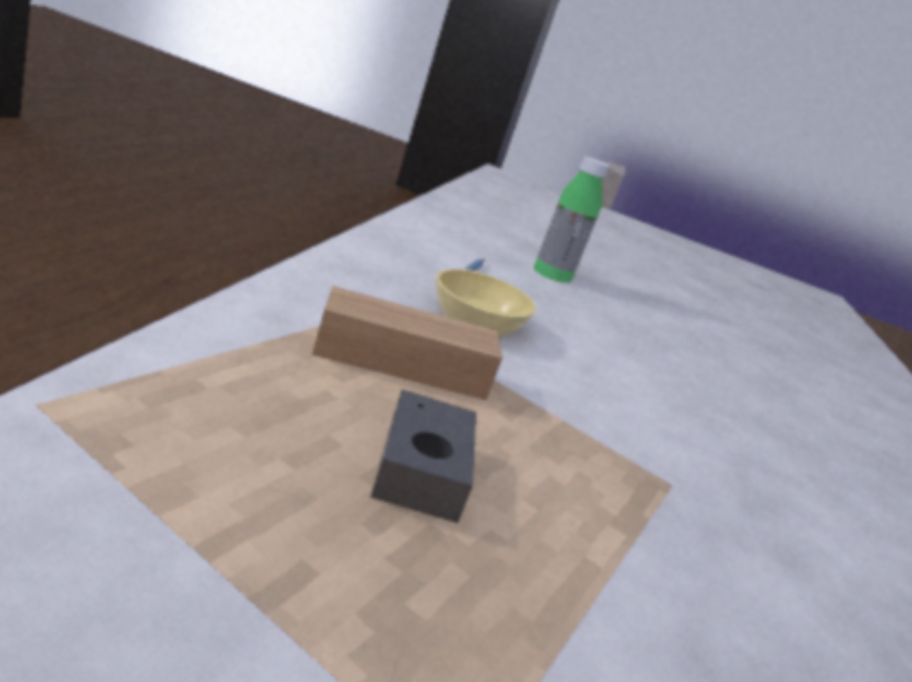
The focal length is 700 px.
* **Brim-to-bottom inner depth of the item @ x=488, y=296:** 0.02 m
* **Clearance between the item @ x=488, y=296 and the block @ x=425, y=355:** 0.05 m
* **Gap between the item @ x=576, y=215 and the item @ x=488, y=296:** 0.16 m
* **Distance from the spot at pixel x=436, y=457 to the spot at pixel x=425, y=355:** 0.10 m
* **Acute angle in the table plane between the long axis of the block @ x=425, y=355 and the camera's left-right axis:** 2°
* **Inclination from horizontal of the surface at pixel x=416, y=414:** 0°
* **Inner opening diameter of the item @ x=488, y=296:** 0.08 m
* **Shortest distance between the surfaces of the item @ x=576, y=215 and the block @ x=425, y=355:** 0.29 m
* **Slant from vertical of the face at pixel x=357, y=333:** 1°
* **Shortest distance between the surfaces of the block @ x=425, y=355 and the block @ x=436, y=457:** 0.06 m
